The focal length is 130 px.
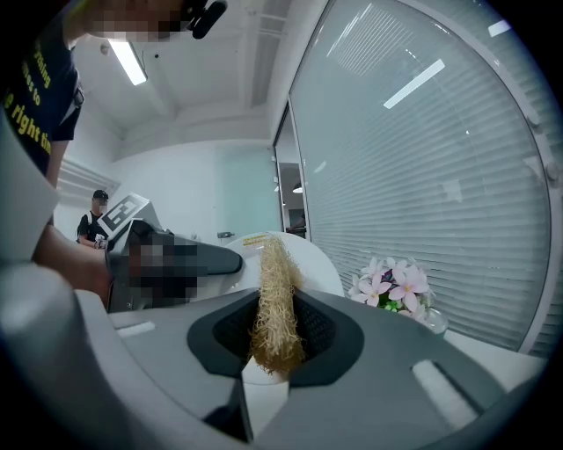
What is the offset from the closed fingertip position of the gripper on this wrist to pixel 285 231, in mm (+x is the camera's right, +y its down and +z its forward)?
(74, 89, 1814)

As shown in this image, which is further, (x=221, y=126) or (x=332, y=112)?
(x=221, y=126)

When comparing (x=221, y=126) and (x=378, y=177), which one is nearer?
(x=378, y=177)

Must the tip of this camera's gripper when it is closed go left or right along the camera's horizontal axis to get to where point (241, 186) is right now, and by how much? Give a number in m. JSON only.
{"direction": "left", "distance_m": 0.557}

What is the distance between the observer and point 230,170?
1809 millimetres

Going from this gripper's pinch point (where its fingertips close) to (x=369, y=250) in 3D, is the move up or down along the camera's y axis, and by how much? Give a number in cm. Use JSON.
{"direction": "down", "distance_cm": 6.5}

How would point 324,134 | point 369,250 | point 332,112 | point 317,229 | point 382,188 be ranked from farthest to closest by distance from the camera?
point 317,229, point 324,134, point 332,112, point 369,250, point 382,188

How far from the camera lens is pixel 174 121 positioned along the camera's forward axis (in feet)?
5.682

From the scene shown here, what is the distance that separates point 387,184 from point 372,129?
21.9 cm

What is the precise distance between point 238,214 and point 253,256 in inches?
68.63

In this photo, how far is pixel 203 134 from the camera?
185.6 centimetres

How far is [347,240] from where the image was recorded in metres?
0.610

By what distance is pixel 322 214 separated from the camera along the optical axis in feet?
2.681

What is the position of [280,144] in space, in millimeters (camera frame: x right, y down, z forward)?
(-10, -1192, 1878)

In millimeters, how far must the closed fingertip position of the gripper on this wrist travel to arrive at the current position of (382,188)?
500

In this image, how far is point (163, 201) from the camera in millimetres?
1577

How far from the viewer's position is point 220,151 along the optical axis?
1.791m

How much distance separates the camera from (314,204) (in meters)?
0.904

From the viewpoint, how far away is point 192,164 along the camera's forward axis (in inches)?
66.56

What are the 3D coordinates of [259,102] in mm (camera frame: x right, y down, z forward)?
(-404, -2319, 2046)

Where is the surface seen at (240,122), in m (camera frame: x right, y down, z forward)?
(-0.721, -1.783, 2.006)

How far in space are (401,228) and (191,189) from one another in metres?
2.197

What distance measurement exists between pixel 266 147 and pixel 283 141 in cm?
31.3

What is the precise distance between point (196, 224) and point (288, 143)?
176.6 cm

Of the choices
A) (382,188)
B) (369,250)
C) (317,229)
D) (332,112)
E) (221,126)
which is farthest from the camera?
(221,126)

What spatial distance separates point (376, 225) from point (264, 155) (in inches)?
76.50

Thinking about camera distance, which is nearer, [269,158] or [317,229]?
[317,229]
